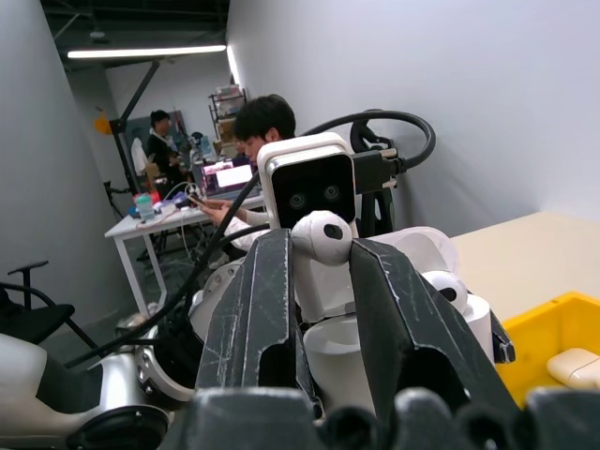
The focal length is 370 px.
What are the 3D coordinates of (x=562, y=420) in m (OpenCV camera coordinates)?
(0.033, 0.024, 0.044)

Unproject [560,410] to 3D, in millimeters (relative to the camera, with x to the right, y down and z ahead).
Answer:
(33, 23, 45)

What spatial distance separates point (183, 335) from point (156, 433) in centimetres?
7.6

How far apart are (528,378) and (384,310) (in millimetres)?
387

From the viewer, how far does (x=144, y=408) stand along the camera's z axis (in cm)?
27.1

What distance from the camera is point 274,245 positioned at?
8.4cm

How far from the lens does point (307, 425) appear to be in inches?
1.72

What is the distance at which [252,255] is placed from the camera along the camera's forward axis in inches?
3.14

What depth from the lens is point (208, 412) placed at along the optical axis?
44mm

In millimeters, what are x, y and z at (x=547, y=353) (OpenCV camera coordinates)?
(256, 131, 369)

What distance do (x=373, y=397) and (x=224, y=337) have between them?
3.5 cm

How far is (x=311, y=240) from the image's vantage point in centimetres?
10.1

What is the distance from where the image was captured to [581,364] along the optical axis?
1.176 feet

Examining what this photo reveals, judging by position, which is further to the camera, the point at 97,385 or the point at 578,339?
the point at 578,339

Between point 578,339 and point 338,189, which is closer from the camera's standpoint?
point 338,189

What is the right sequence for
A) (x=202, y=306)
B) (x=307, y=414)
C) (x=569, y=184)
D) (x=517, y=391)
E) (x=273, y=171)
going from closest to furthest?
(x=307, y=414), (x=273, y=171), (x=202, y=306), (x=517, y=391), (x=569, y=184)

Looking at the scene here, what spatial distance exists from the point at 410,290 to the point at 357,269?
2.2 cm

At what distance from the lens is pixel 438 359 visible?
6.1 centimetres

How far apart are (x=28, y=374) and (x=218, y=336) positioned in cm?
24.6

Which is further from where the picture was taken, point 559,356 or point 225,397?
point 559,356

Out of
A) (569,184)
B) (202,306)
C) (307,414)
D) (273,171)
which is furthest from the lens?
(569,184)

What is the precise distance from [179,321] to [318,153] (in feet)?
0.567

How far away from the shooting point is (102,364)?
28.9 cm
